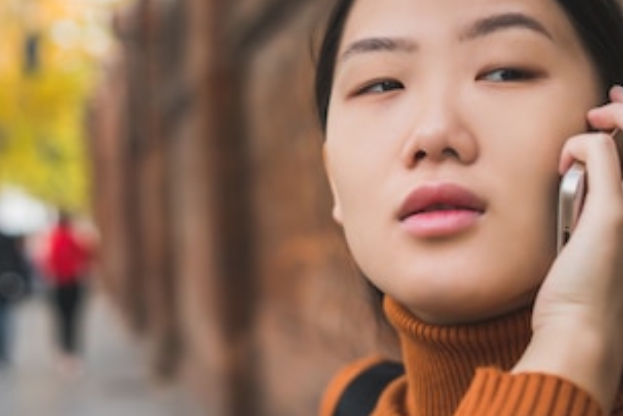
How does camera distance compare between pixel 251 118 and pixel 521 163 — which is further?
pixel 251 118

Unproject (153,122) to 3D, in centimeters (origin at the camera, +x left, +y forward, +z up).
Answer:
(198, 1373, 106)

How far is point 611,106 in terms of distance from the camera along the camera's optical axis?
1229 mm

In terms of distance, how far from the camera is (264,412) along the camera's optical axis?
7723 mm

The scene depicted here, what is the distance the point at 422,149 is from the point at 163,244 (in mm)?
12352

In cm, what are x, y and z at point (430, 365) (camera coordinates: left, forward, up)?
(-15, 134, -19)

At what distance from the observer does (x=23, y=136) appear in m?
33.0

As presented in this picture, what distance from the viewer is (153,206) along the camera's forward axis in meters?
14.0

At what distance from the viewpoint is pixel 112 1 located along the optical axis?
20.2 meters

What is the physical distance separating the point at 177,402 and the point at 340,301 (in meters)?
6.21

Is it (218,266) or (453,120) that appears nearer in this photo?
(453,120)

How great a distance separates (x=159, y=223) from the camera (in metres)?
13.6

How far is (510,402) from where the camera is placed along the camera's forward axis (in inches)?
42.2

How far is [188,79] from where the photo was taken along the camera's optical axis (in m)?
10.6

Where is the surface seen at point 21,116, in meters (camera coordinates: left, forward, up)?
(7.65, 29.00, 2.41)

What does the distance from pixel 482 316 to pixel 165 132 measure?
1202 centimetres

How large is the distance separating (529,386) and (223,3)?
7371 mm

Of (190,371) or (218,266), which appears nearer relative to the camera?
(218,266)

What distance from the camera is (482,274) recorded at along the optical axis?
1199mm

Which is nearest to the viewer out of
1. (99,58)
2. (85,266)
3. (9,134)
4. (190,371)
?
(190,371)

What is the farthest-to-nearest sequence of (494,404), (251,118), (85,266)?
1. (85,266)
2. (251,118)
3. (494,404)

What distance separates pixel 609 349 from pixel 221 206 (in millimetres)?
7079

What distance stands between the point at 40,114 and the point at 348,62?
2900 cm
